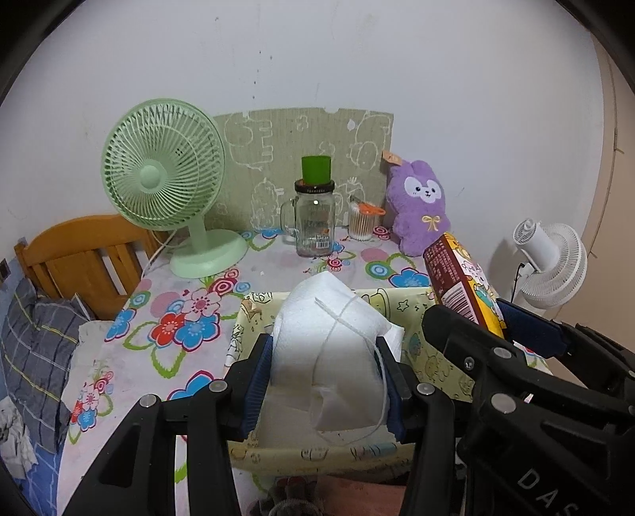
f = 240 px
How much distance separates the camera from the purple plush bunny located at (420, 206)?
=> Roughly 45.4cm from the viewpoint.
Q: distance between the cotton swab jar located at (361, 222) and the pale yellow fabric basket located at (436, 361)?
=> Estimated: 36.0cm.
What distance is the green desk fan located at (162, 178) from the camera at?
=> Roughly 26.9cm.
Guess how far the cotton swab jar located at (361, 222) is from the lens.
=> 50.7cm, roughly.
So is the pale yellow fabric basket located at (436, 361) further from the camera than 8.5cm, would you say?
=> yes
